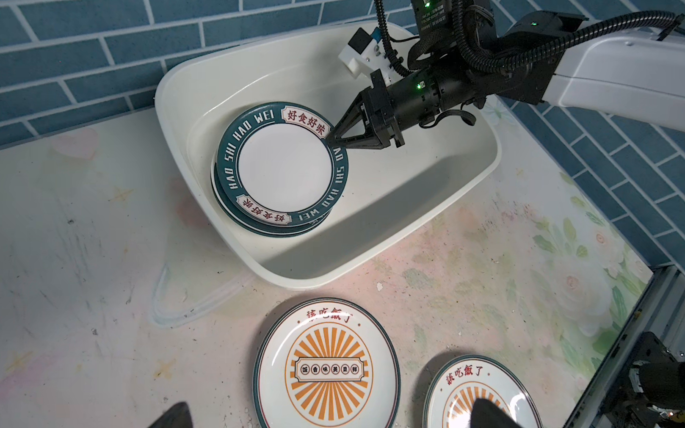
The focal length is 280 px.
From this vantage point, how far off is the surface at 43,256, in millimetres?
Approximately 311 millimetres.
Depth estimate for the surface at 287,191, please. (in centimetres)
Approximately 40.3 centimetres.
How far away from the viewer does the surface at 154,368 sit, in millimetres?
Approximately 292 millimetres.
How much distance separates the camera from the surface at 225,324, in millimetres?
Approximately 331 millimetres.
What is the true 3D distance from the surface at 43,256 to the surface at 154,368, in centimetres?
Approximately 17.9 centimetres.
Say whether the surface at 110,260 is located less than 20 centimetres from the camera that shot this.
No.
